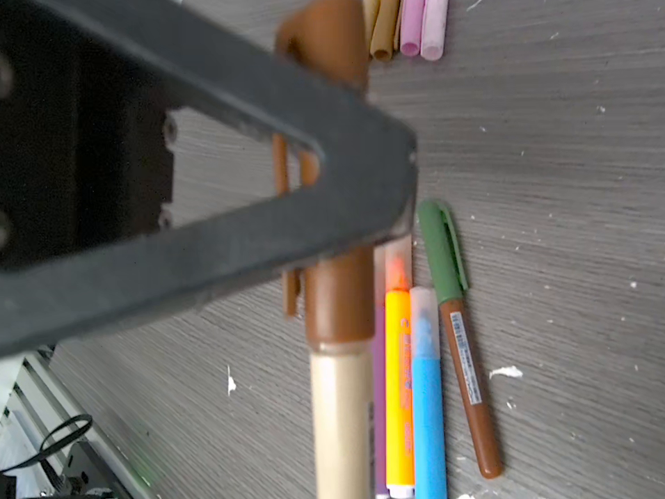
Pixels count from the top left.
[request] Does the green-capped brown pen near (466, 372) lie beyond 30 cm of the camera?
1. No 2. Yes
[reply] 1
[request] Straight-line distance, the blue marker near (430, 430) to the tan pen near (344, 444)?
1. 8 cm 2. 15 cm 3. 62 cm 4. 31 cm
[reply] 2
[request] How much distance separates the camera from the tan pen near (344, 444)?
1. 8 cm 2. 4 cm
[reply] 1
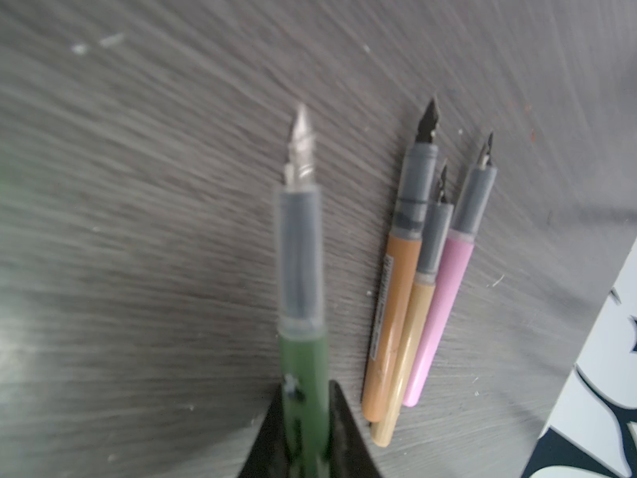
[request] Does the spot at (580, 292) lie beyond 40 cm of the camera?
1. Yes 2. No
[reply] 2
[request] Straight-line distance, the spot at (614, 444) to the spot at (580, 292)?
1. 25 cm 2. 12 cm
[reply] 1
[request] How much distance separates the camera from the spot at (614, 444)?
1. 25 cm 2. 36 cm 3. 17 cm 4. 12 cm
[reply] 2
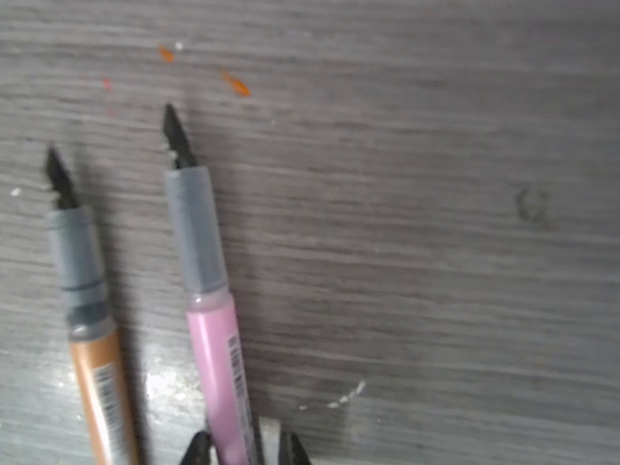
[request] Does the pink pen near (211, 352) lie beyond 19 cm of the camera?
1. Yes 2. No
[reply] 2
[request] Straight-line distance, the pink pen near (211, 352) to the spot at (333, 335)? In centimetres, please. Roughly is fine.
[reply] 3 cm
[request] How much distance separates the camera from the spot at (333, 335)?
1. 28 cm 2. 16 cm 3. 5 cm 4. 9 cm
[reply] 4
